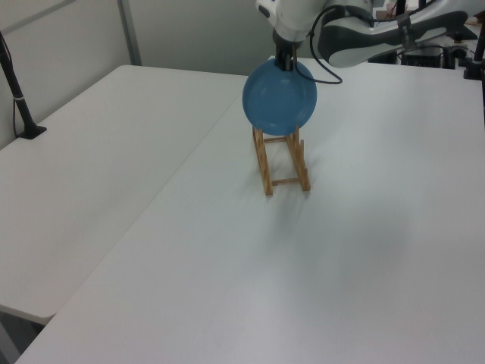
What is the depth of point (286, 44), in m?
1.022
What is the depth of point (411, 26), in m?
0.812
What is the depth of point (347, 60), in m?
0.875
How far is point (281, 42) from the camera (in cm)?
102.4
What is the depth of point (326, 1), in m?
0.880
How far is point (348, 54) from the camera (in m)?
0.863
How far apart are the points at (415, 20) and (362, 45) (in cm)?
9.7
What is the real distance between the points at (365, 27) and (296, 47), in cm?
21.3
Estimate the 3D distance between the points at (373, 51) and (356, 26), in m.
0.057
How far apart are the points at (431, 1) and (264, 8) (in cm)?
33.4
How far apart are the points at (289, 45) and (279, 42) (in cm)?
2.5
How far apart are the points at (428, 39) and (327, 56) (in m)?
0.181
